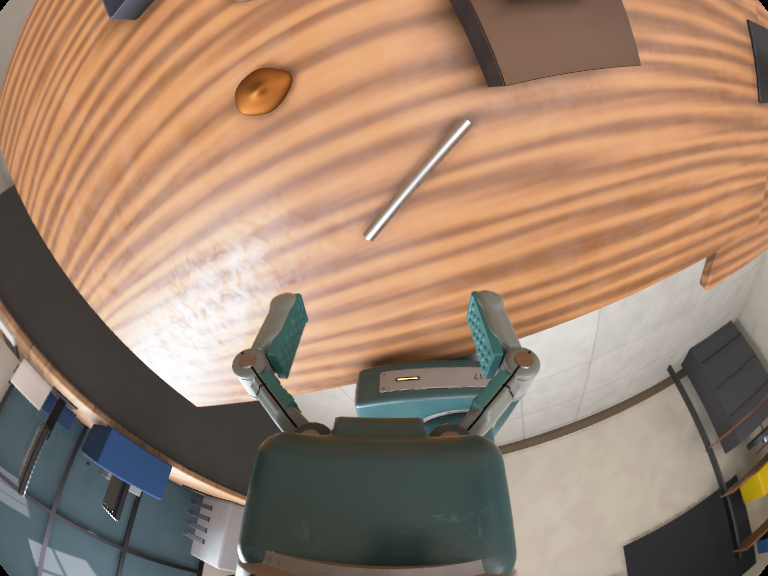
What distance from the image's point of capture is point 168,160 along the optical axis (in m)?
0.28

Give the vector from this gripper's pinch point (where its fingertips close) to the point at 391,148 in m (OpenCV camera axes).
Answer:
(0.007, -0.160, 0.167)

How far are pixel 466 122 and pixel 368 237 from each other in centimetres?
17.4

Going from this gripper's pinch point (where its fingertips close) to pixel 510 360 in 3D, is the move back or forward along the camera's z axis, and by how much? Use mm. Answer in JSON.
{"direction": "back", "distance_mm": 37}

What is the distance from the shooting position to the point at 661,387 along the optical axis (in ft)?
6.63

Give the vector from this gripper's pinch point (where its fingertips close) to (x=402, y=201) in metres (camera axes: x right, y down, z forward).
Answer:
(0.020, -0.104, 0.190)

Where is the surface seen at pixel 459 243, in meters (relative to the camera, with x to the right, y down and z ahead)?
(0.098, -0.058, 0.357)

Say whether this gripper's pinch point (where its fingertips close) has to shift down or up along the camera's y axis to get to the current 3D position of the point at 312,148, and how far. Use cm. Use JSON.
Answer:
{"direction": "up", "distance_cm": 16.4}

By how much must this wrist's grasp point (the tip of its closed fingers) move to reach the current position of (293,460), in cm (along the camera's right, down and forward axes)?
(-2.0, 2.9, -7.0)

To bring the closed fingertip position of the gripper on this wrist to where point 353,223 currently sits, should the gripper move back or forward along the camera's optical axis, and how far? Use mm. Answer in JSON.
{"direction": "forward", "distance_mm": 225}

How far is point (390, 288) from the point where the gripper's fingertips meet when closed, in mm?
285

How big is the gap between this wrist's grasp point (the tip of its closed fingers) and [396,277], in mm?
274

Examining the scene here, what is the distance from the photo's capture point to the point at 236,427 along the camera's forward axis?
164.9 centimetres

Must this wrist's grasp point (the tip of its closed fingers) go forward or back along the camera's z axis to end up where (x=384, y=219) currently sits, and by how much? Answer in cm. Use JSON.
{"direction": "forward", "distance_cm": 20.4}

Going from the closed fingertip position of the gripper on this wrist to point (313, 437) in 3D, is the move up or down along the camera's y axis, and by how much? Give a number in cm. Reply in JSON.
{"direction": "down", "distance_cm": 2.6}

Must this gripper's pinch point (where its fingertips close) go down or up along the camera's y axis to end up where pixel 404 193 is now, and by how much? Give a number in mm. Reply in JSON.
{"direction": "up", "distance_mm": 112}

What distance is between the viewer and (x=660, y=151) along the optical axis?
23.8 cm

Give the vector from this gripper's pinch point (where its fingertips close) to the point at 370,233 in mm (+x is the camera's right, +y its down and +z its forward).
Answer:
(-17, -72, 216)
